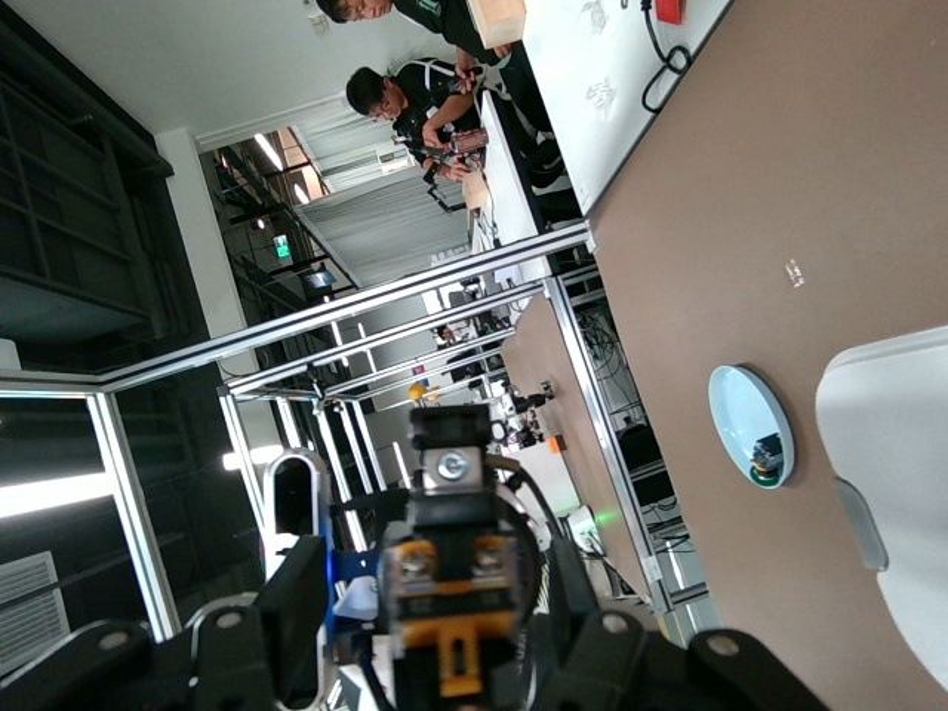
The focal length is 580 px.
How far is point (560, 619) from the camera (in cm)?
12.9
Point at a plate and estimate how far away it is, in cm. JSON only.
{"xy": [748, 415], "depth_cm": 80.7}
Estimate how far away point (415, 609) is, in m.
0.14
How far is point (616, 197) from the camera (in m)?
1.07
